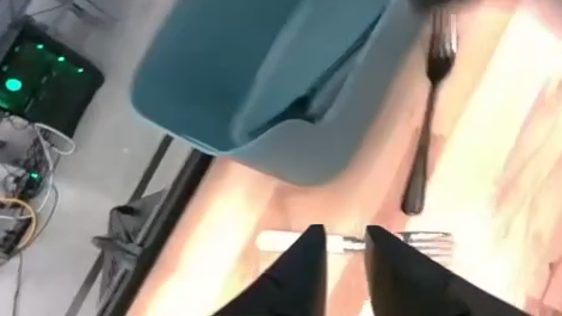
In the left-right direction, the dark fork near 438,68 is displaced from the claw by 9.9 cm right.
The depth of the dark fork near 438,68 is 32.7 cm.
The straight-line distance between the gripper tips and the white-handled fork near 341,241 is 21.0 cm.
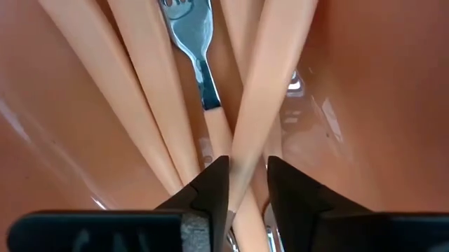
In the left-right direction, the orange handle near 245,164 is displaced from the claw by 0.2 cm left.
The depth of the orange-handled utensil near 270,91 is 10.1 cm.
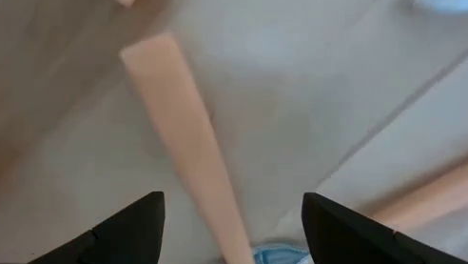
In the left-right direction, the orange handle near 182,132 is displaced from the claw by 2.0 cm left.
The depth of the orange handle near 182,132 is 11.7 cm.
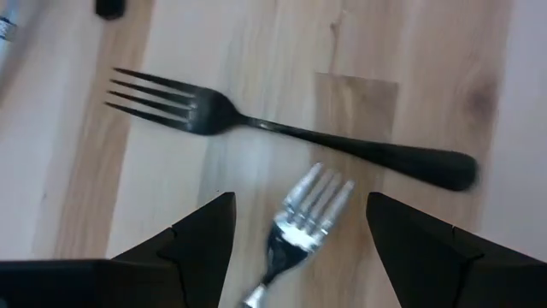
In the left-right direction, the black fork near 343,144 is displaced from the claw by 2.1 cm right.
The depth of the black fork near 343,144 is 13.0 cm.
